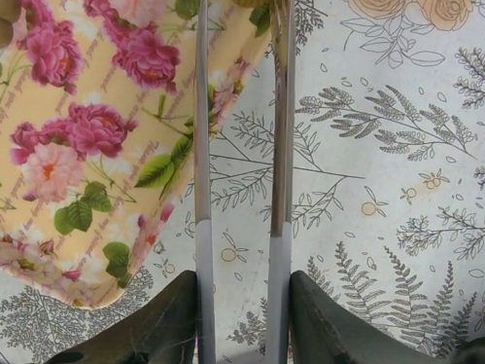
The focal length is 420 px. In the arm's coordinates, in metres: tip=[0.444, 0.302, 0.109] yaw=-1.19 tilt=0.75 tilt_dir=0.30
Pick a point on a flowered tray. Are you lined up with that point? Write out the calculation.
Flowered tray: pixel (16, 145)
Going straight down, the gripper lands at: (233, 237)
Error right in the picture ≈ -0.118 m
Error up in the picture ≈ 0.054 m
Picture right, in the arm's axes = (cos(yaw), sin(yaw)) = (cos(-1.19), sin(-1.19)) = (0.372, -0.928)
Picture up, in the arm's axes = (-sin(yaw), cos(yaw)) = (0.928, 0.372)
Move = error right × picture right + error up × picture up = -0.118 × (0.372, -0.928) + 0.054 × (0.928, 0.372) = (0.006, 0.130) m
New position = tip + move = (0.444, 0.302) + (0.006, 0.130) = (0.450, 0.432) m
Length of the move = √(0.006² + 0.130²) = 0.130 m
Lined up (within 0.02 m)? 0.130 ≥ 0.02, so no
